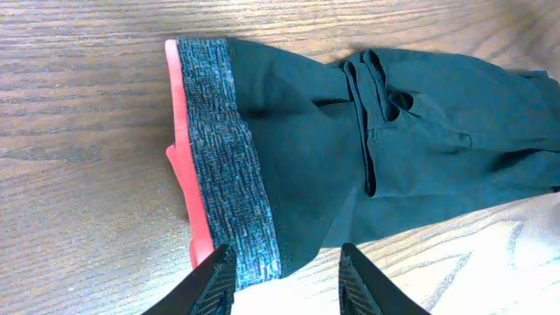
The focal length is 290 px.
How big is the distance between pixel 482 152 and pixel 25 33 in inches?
16.66

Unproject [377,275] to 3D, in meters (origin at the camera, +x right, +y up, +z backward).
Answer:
(0.024, -0.029, -0.070)

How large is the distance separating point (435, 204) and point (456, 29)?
22.4 centimetres

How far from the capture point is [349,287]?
0.08 m

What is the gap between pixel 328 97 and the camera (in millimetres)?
262

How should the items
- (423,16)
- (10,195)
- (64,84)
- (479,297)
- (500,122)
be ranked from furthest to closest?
(423,16) → (500,122) → (479,297) → (64,84) → (10,195)

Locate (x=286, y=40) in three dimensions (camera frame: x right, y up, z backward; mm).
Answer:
(4, 113, -272)

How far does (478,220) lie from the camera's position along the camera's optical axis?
29.6cm

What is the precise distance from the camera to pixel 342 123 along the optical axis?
0.845 feet

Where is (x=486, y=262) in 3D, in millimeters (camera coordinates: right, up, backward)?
(210, -107, -288)

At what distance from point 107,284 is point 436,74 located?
347 mm

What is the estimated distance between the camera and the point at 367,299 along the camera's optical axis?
0.06 meters

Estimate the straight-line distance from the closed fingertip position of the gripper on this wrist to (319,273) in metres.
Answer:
0.16

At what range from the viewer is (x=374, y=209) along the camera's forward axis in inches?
10.25

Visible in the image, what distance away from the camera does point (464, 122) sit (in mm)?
294

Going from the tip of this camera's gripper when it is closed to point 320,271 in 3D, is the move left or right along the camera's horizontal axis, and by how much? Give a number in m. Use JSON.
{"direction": "right", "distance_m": 0.033}

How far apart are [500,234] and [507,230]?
0.47 inches

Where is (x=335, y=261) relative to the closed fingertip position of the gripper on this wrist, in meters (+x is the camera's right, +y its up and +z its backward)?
(0.046, -0.054, -0.147)

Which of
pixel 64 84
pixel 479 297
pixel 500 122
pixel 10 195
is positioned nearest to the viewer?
pixel 10 195

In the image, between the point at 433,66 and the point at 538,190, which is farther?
the point at 538,190

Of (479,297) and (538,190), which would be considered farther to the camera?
(538,190)

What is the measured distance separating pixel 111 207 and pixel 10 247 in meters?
0.06

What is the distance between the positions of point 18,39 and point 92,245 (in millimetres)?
160

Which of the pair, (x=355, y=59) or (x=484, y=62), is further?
(x=484, y=62)

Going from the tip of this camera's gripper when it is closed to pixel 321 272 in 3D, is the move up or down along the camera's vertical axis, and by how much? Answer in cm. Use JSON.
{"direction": "down", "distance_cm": 6.2}

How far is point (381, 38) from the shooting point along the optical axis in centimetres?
30.7

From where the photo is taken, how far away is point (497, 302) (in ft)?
0.92
